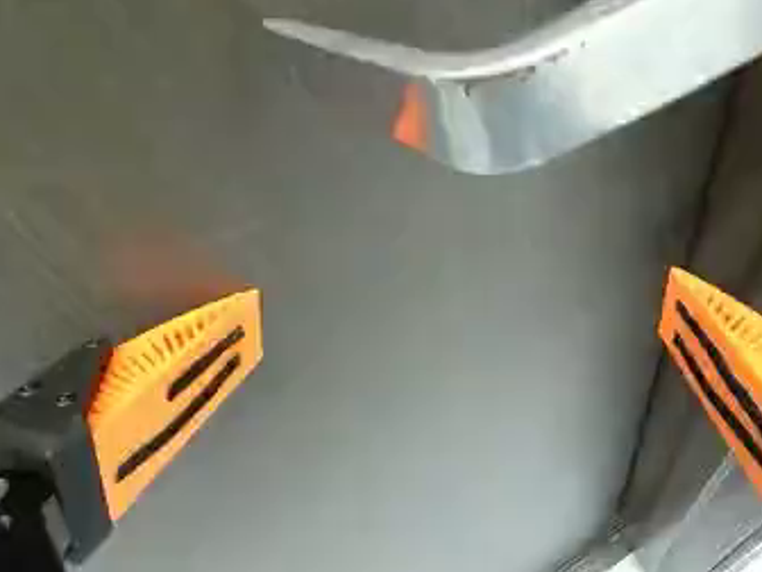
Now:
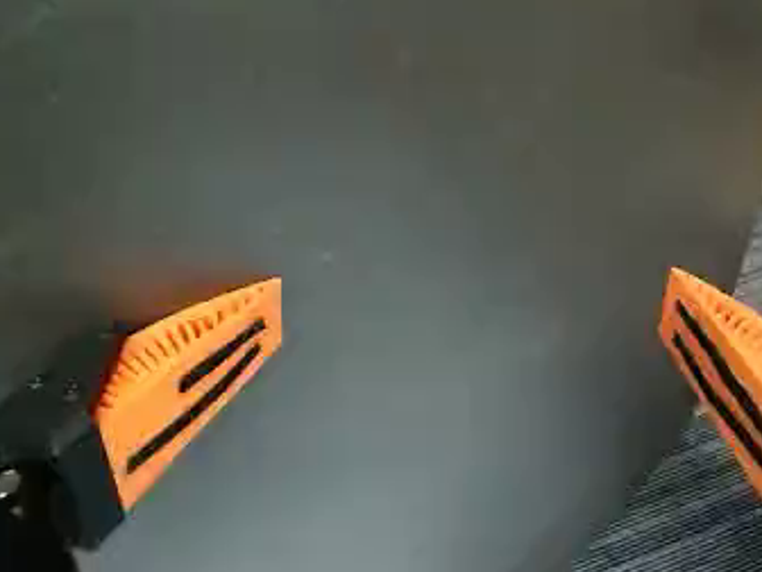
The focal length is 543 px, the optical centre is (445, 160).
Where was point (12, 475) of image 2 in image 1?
on the gripper
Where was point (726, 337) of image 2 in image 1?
on the gripper
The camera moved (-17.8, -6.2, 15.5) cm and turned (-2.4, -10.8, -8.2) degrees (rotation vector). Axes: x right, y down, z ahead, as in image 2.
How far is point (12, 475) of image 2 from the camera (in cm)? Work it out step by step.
Same point in image 1: it moves with the camera, so can't triangulate
Estimated depth ≈ 9.8 cm
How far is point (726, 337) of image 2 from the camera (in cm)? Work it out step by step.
Same point in image 1: it moves with the camera, so can't triangulate
Estimated depth ≈ 14.2 cm
